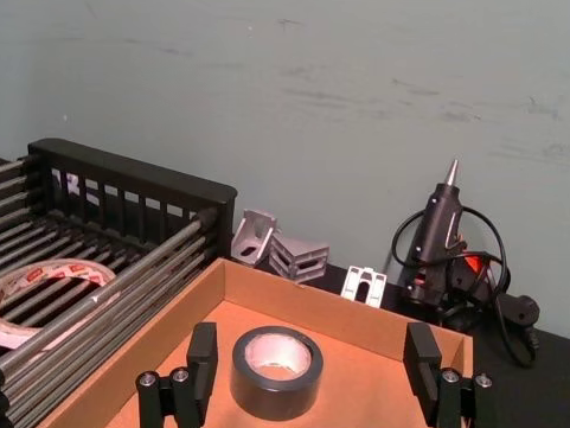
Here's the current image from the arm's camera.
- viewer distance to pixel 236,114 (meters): 0.464
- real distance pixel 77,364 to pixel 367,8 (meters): 0.333
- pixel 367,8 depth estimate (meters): 0.377
